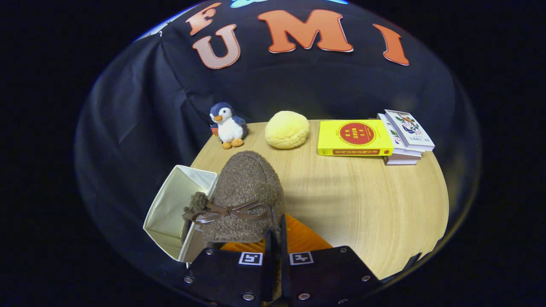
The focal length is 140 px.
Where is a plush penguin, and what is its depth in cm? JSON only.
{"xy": [228, 126], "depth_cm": 56.7}
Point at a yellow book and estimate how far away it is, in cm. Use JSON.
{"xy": [355, 137], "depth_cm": 43.5}
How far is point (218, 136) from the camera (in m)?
0.706
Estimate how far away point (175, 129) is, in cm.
79.2
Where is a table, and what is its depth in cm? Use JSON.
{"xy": [375, 204], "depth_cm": 31.4}
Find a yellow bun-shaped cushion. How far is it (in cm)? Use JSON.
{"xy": [287, 129], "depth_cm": 46.8}
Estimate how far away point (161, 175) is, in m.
0.672
